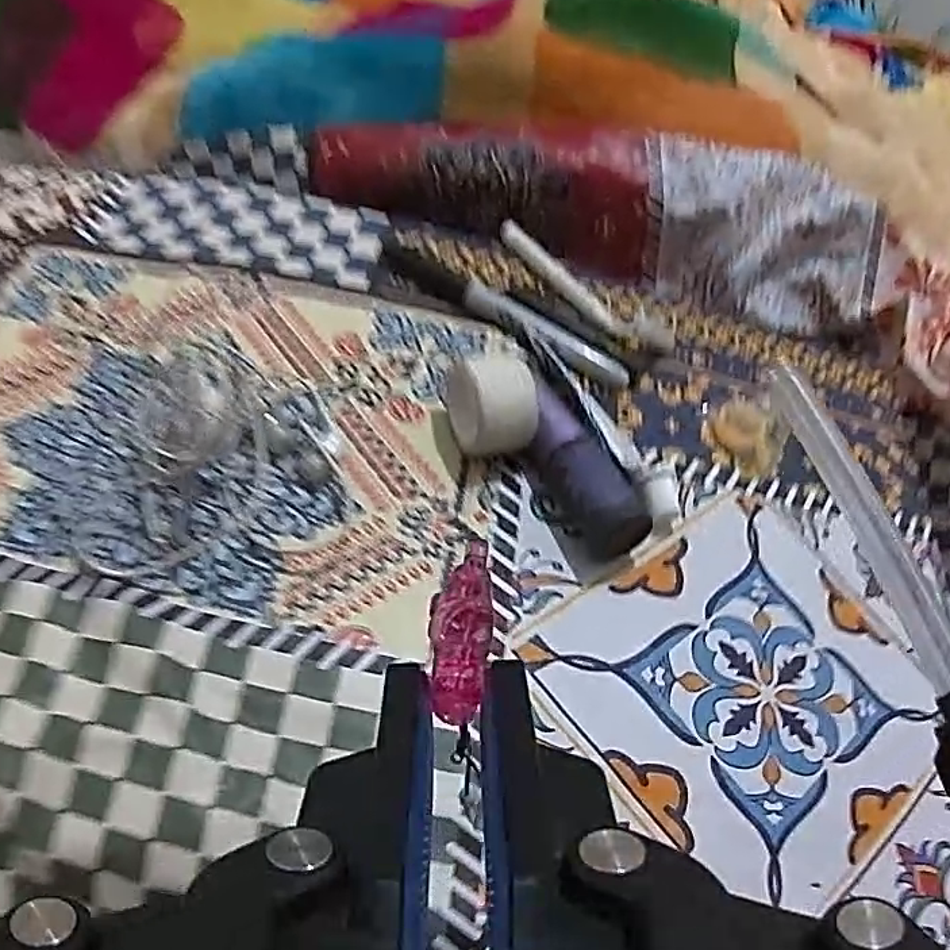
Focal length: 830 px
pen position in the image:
<900, 558>
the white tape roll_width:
1.5 inches
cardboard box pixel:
Cardboard box not found
